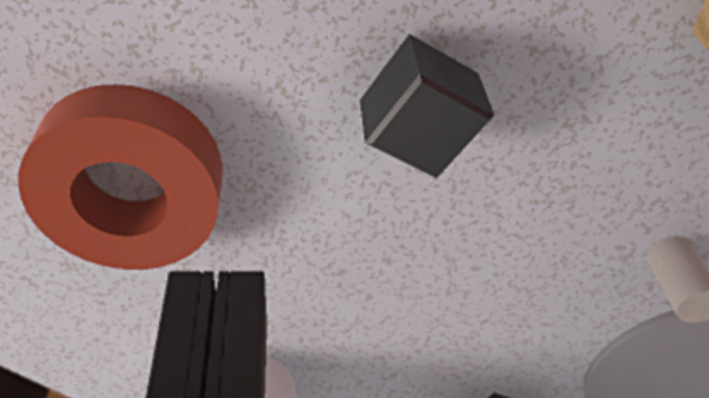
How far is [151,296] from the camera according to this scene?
27.8 centimetres

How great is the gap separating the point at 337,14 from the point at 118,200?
4.09 inches

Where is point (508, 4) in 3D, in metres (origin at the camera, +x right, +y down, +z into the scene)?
(0.044, -0.056, 0.208)

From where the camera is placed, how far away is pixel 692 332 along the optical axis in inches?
11.96

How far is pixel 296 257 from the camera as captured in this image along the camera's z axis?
26.8 centimetres

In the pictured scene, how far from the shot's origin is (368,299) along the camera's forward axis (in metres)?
0.286

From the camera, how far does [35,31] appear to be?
20.1cm

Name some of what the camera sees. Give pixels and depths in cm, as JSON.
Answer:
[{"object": "coaster", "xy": [699, 369], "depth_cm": 32.1}, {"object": "cap", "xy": [685, 279], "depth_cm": 25.7}, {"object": "block", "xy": [424, 108], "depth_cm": 19.7}]

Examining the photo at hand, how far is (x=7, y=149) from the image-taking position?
22.7 centimetres

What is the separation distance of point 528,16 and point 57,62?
14.3cm

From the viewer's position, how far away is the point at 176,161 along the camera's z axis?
212 mm

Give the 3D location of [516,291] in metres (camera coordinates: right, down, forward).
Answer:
(0.065, 0.038, 0.288)

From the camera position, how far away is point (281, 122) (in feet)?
0.748
